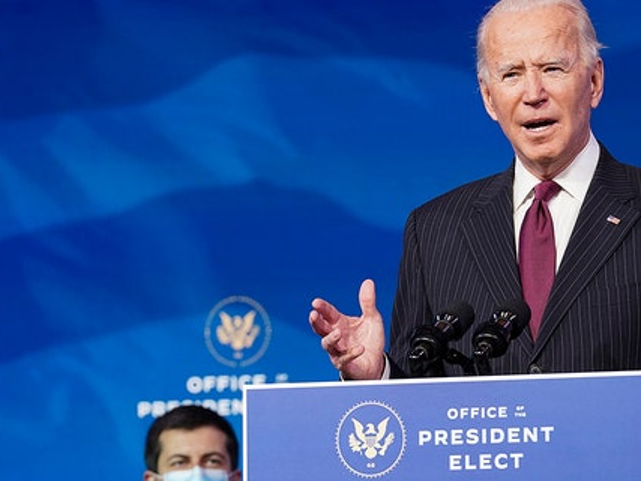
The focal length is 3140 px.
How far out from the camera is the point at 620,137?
1013 centimetres

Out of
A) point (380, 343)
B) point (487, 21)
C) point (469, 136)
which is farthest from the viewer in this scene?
point (469, 136)

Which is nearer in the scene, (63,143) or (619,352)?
(619,352)

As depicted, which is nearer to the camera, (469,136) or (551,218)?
(551,218)

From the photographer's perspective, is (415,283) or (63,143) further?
(63,143)

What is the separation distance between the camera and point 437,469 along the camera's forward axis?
4.44 m

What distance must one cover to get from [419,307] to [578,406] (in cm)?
167

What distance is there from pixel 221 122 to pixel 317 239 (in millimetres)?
556

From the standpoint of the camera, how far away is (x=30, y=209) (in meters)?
11.3

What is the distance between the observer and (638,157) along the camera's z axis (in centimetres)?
1008

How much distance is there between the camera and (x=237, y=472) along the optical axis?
10.1m

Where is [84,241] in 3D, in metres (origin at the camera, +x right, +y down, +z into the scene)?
(-0.83, 0.00, 11.12)

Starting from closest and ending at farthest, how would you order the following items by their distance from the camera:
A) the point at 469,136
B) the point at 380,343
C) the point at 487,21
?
the point at 380,343 < the point at 487,21 < the point at 469,136

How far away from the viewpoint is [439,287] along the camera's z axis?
593 centimetres

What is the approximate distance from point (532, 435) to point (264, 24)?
664 cm

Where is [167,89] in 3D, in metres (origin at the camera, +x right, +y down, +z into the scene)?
(-0.54, -0.53, 11.03)

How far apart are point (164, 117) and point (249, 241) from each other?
1.79 ft

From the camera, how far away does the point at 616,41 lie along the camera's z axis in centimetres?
1025

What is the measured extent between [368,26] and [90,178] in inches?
45.2

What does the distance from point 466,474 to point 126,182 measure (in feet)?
22.0

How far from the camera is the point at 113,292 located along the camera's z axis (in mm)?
11081

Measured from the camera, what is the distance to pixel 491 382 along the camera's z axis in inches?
175

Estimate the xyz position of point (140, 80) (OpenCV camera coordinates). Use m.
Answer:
(-0.63, -0.56, 11.07)
